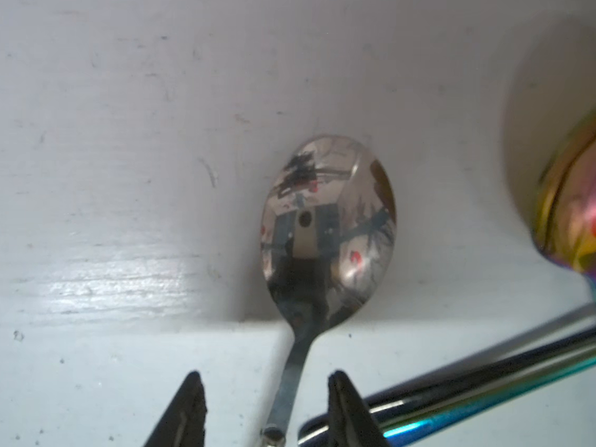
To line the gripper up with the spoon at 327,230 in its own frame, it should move 1.7 cm right and 3.7 cm up.
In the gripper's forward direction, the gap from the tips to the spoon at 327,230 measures 1.7 cm.
